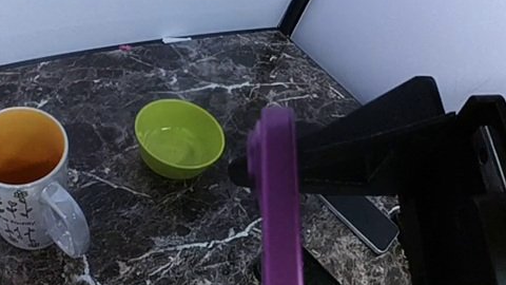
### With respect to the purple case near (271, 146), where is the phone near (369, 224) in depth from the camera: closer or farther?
Farther

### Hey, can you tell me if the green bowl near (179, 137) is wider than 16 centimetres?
No

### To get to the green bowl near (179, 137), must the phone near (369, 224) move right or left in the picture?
Left

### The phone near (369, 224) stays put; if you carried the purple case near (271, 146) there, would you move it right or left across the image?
Right

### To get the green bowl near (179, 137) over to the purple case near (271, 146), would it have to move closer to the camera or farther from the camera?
Closer

